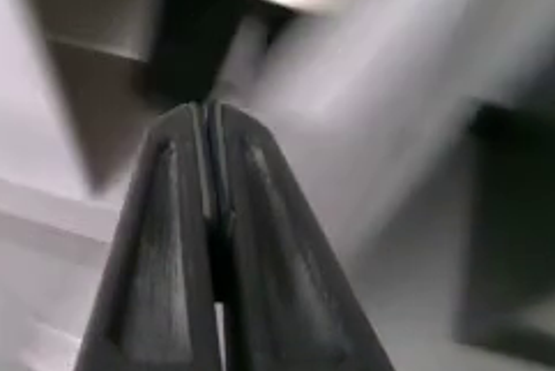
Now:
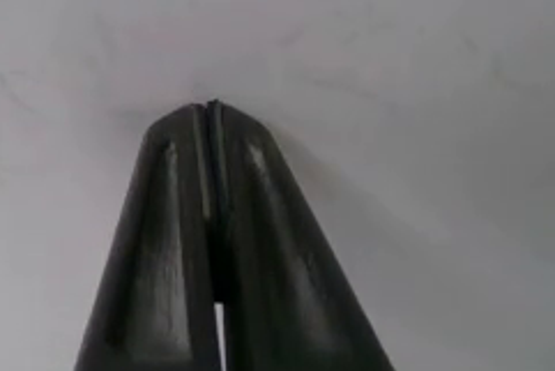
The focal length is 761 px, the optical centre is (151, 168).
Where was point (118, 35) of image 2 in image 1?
out of view
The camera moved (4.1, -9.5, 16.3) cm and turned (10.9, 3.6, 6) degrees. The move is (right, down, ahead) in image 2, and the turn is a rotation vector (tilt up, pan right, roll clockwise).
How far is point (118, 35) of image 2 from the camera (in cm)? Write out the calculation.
Same point in image 1: out of view, so can't triangulate
Depth by eye ≈ 12.4 cm
